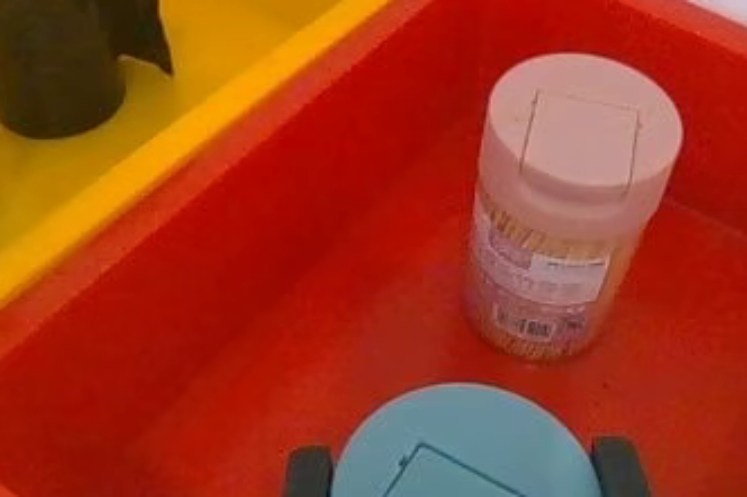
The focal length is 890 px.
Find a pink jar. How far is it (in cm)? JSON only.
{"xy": [586, 136], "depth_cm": 21.8}
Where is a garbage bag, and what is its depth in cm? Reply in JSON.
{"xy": [55, 3], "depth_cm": 27.8}
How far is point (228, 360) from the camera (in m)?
0.266
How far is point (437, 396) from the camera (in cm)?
16.7
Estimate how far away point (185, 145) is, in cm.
22.6
